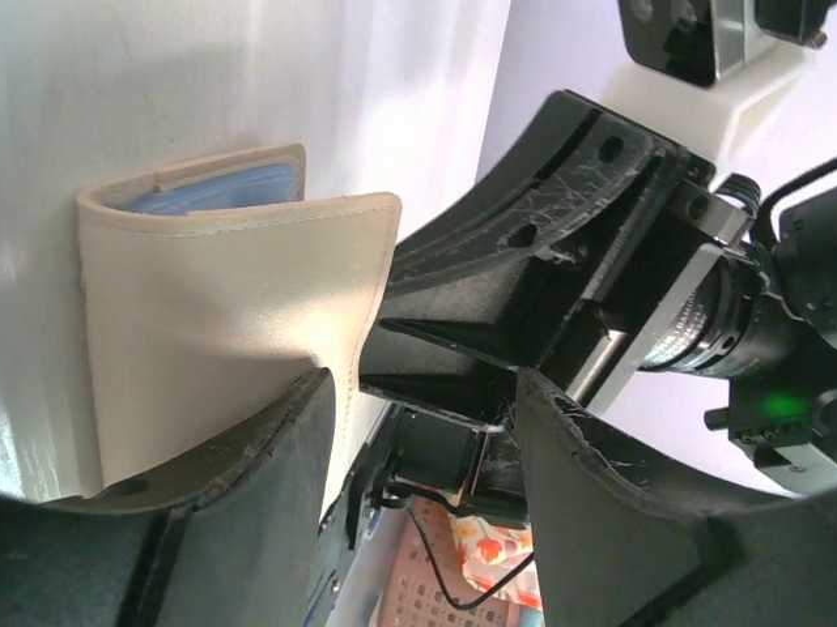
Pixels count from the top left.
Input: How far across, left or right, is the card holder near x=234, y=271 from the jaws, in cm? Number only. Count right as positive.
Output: -3.6
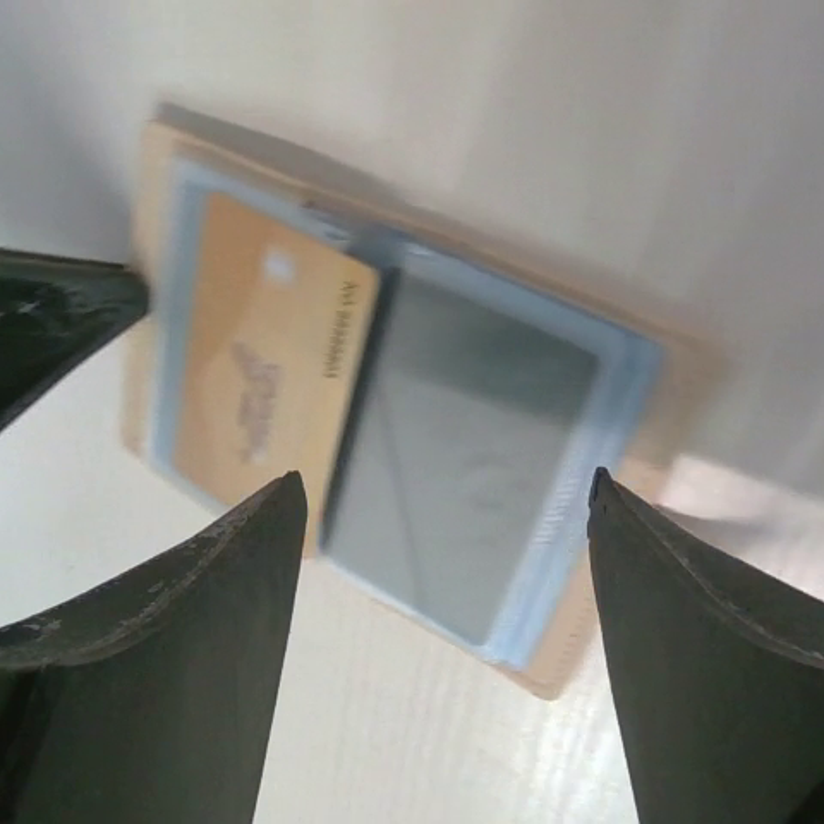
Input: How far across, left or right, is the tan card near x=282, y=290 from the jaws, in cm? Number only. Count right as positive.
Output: -4.0
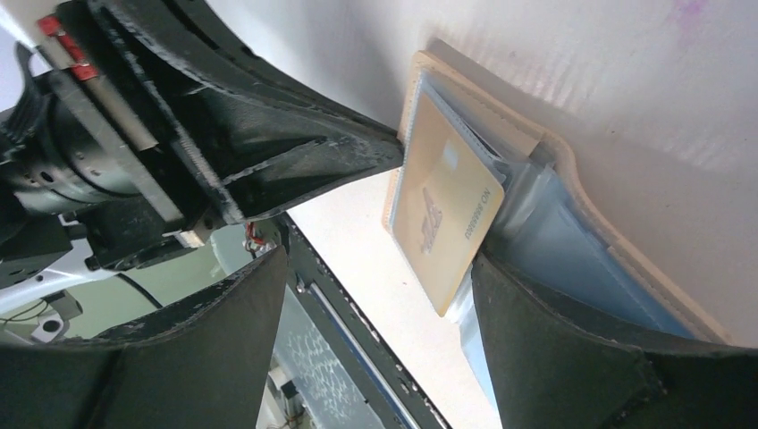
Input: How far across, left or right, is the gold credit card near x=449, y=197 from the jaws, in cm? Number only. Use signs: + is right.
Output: +2.7
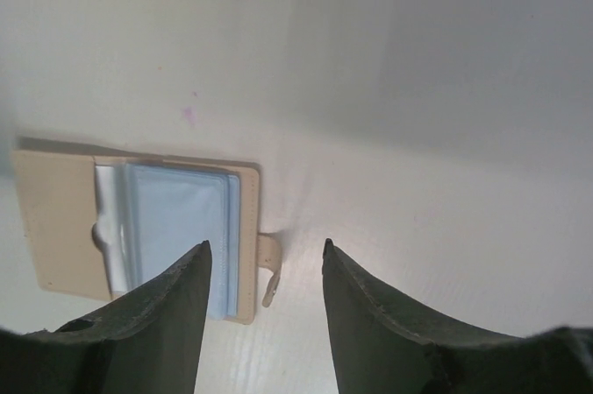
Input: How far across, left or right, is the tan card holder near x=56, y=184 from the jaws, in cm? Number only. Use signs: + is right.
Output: -13.5
